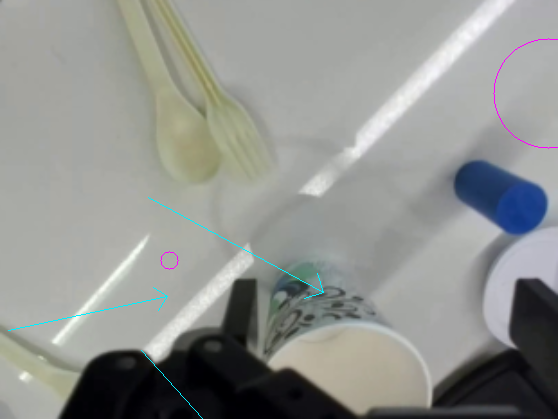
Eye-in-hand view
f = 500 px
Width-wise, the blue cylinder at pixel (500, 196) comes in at 2.9 cm.
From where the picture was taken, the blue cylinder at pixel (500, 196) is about 27.5 cm away.
